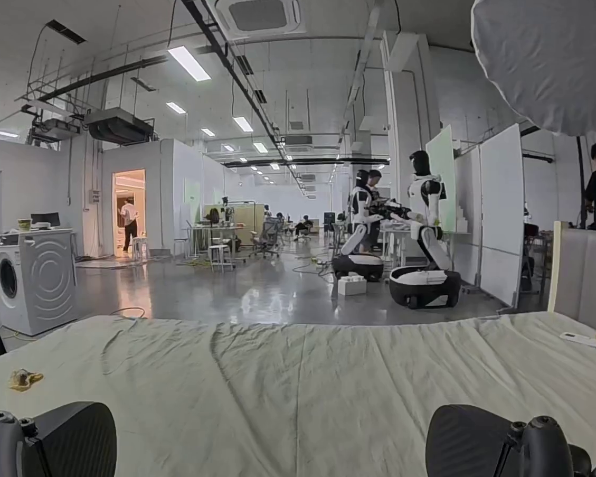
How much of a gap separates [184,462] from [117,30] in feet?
20.800

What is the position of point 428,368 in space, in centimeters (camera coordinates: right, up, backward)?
(33.3, -31.7, -66.2)

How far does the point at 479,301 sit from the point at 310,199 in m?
5.171

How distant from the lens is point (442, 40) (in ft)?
17.512

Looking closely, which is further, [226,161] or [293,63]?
[226,161]

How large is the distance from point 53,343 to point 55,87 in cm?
746.7

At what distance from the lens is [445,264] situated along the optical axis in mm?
2890

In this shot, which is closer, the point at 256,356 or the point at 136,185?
the point at 256,356

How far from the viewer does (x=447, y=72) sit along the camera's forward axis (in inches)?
231.81

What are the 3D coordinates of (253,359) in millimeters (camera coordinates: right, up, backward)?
(-115, -318, -738)

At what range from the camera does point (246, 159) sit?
770.5 cm

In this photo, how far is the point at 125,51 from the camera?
4.456 m

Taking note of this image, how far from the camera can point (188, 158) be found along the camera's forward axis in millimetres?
7120

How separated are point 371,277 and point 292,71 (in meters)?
5.381

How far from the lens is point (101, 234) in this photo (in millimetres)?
6542

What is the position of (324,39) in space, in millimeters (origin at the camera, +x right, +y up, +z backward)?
(652, 4361, -5718)

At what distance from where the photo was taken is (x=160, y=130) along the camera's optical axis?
23.190 feet

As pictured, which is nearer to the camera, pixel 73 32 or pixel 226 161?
pixel 73 32

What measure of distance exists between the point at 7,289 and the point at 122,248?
17.558ft

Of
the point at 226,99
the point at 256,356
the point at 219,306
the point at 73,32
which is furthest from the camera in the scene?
the point at 226,99

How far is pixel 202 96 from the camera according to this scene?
691.7 centimetres

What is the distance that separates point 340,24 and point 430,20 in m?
1.803

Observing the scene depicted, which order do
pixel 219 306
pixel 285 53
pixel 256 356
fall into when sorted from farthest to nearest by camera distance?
pixel 285 53 > pixel 219 306 > pixel 256 356
